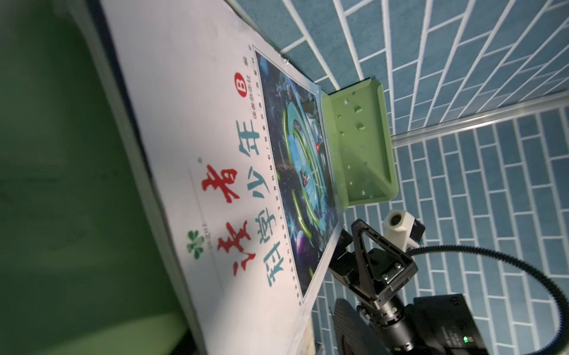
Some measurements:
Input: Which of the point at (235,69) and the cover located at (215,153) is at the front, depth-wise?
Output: the cover located at (215,153)
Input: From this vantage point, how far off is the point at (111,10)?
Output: approx. 62 millimeters
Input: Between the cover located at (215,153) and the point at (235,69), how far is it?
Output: approx. 58 millimeters
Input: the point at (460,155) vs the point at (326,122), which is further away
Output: the point at (460,155)
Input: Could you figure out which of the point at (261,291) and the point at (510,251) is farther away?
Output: the point at (510,251)
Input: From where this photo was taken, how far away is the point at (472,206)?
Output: approx. 598 millimeters
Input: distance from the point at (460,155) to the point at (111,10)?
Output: approx. 829 millimeters
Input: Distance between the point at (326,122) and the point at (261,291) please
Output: approx. 270 millimeters
